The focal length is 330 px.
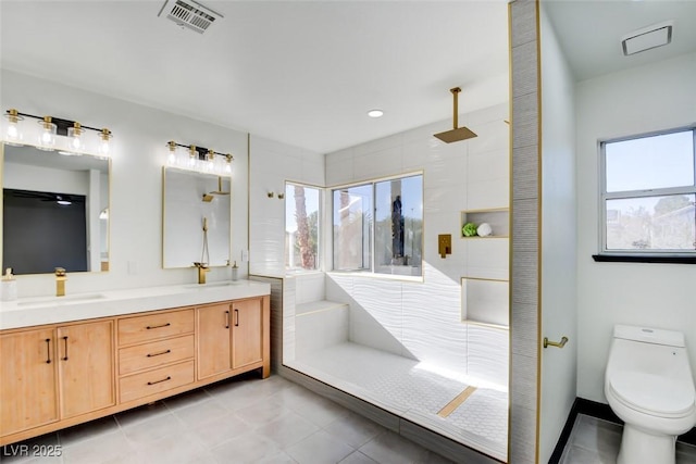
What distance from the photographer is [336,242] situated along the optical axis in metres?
4.85

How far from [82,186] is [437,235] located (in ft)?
10.8

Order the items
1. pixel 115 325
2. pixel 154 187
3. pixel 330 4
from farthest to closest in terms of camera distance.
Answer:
pixel 154 187 → pixel 115 325 → pixel 330 4

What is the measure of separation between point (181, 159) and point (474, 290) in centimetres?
325

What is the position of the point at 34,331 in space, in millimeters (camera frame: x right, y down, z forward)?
(-1954, 623, 2045)

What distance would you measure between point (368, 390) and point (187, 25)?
2972mm

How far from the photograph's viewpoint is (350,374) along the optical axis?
3.35 meters

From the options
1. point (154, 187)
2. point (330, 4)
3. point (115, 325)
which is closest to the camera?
point (330, 4)

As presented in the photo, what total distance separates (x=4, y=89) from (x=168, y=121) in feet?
3.56

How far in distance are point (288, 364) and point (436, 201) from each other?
2277mm

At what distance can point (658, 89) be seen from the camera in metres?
2.34

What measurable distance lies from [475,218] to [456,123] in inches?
40.2

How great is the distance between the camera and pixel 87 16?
72.3 inches

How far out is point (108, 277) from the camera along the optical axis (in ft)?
9.10

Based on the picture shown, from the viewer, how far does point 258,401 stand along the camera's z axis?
276 cm

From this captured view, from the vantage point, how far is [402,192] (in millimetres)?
4027

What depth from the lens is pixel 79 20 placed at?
1860 millimetres

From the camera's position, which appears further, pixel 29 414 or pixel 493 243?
pixel 493 243

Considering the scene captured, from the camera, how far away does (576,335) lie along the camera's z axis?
104 inches

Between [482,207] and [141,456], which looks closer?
[141,456]

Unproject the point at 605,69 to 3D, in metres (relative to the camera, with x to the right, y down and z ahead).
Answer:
(1.92, -1.22, 2.45)

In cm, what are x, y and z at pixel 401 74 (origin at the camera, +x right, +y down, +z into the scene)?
(41, -120, 249)

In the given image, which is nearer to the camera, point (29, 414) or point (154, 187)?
point (29, 414)
